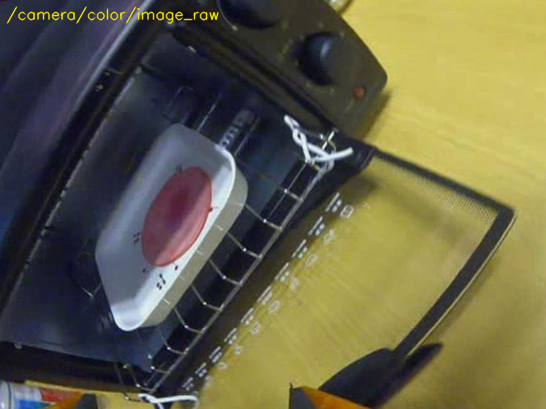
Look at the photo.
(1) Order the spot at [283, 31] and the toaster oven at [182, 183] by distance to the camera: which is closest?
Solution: the spot at [283, 31]
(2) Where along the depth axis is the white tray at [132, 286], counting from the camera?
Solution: approximately 28.0 cm
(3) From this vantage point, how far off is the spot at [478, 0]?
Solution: approximately 27.8 cm
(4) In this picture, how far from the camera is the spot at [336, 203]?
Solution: approximately 29.7 cm
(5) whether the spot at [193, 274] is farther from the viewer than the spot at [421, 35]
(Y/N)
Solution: N
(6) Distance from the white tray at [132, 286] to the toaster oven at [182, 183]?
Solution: approximately 9.7 cm
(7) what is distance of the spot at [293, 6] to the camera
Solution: approximately 20.3 cm
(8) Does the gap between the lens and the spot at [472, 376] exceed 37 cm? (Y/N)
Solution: N
